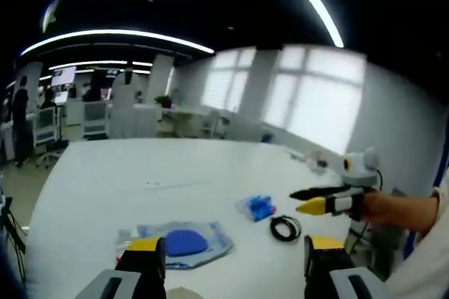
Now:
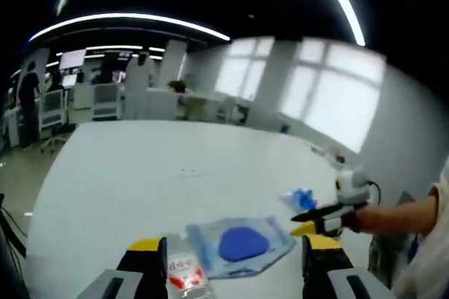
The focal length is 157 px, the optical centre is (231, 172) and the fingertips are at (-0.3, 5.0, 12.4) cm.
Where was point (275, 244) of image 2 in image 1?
[213, 246]
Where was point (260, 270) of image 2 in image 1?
[194, 266]
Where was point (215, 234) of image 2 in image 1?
[160, 234]
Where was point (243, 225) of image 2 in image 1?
[187, 228]
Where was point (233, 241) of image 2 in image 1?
[175, 240]
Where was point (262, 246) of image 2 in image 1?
[201, 246]
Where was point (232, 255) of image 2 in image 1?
[172, 251]
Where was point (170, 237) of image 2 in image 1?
[124, 233]
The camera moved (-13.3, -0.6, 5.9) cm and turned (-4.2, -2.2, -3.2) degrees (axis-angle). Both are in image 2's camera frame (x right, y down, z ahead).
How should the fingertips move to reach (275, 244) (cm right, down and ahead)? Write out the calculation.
Same point in image 1: (213, 246)
Lens distortion: too large to triangulate
Depth ≈ 31.0 cm
Right of the camera ≈ 9.7 cm
Down from the camera ≈ 16.0 cm
From the fingertips = (right, down, depth) − fingertips = (9.7, 16.0, 31.0) − (-0.3, 5.0, 12.4) = (10.0, 11.0, 18.6) cm
Between the fingers? no
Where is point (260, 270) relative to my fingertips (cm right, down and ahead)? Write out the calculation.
Same point in image 1: (194, 266)
Lens distortion: too large to triangulate
Depth ≈ 25.1 cm
Right of the camera ≈ 5.6 cm
Down from the camera ≈ 18.6 cm
From the fingertips = (right, down, depth) − fingertips = (5.6, 18.6, 25.1) − (-0.3, 5.0, 12.4) = (5.9, 13.6, 12.7) cm
Between the fingers? no
